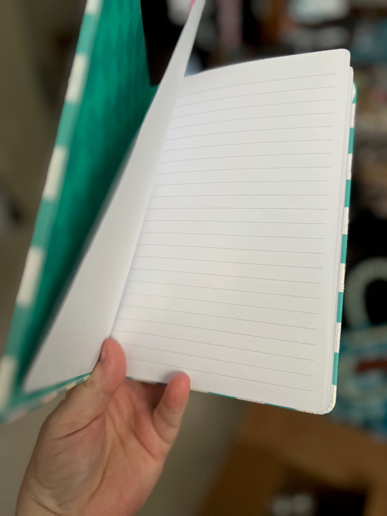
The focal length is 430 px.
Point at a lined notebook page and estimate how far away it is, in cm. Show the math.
Pixel: (244, 233)
Endpoints: (215, 391), (280, 58)
Apparent size = sqrt((280 - 215)^2 + (391 - 58)^2) = 339 px
Actual size ≈ 20.0 cm
Depth = focal length * actual size / apparent size = 430 * 20.0 / 339 = 25.4 cm
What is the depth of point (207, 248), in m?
0.259
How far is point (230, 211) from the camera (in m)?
0.260
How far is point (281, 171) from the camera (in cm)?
25.4
